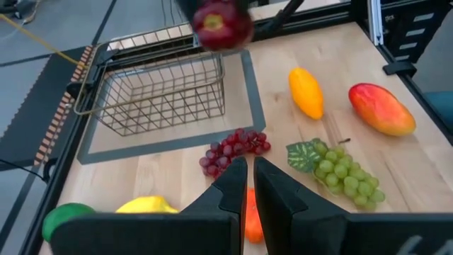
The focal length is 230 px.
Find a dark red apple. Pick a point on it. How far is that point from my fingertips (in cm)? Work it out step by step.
Where the fingertips would meet: at (249, 169), depth ≈ 11.0 cm
Dark red apple: at (222, 25), depth ≈ 22.9 cm
Ahead = object depth − fingertip depth = 22.9 − 11.0 = 11.9 cm
Right of the fingertips ≈ -1.6 cm
Down from the fingertips ≈ -12.4 cm
Total distance = √(ahead² + right² + down²) = √(11.9² + (-1.6)² + (-12.4)²) = 17.3 cm
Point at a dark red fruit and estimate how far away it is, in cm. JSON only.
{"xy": [262, 137], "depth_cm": 42.0}
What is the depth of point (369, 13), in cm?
54.2
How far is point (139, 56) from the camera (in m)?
0.659
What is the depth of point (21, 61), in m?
2.618
